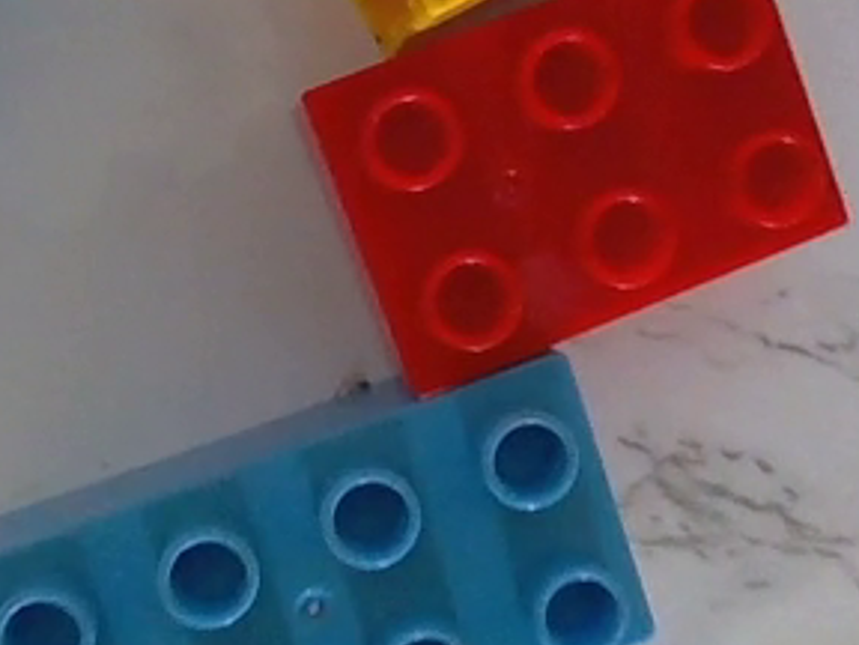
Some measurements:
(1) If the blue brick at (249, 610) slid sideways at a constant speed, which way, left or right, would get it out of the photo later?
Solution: Right
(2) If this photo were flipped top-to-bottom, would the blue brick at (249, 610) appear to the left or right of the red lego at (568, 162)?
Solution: Left
